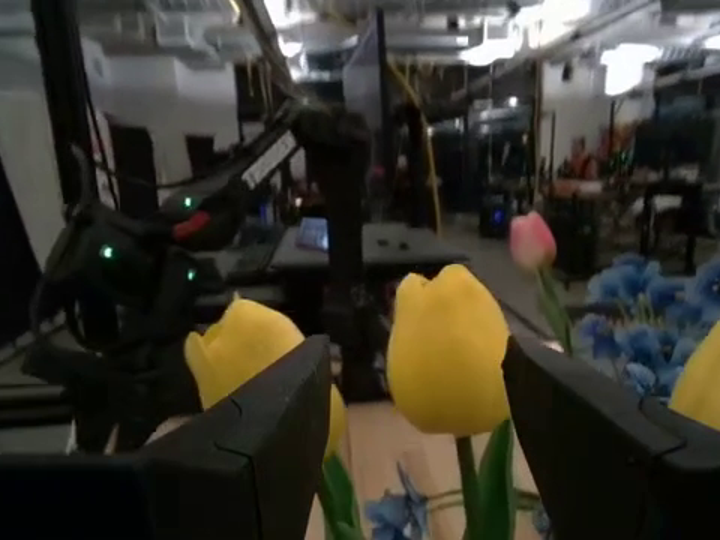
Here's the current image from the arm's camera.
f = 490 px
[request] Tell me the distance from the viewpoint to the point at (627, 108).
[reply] 482.9 centimeters
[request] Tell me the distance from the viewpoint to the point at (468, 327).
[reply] 12.5 centimeters
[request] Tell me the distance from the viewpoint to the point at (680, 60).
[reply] 458.3 centimeters
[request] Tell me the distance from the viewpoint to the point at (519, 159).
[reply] 536.5 centimeters
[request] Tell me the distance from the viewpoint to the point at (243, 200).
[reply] 50.3 centimeters
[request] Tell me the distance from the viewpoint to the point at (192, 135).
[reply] 521.7 centimeters
